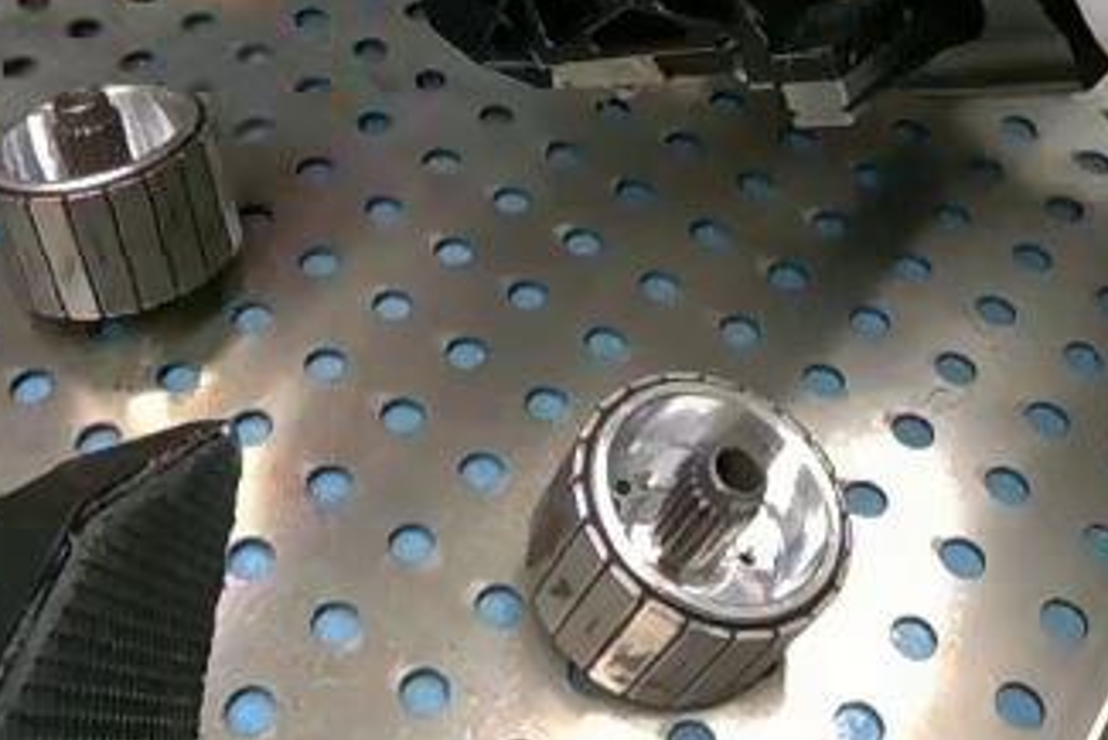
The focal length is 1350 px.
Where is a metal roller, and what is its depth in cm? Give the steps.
Pixel: (107, 185)
Opposite edges: (77, 88), (137, 312)
Apparent size = sqrt((137 - 77)**2 + (312 - 88)**2) = 232 px
Real size ~ 3.3 cm
Distance = focal length * real size / apparent size = 1350 * 3.3 / 232 = 19.2 cm
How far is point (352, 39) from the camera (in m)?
0.245
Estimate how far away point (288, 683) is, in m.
0.162
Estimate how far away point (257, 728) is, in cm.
16.0
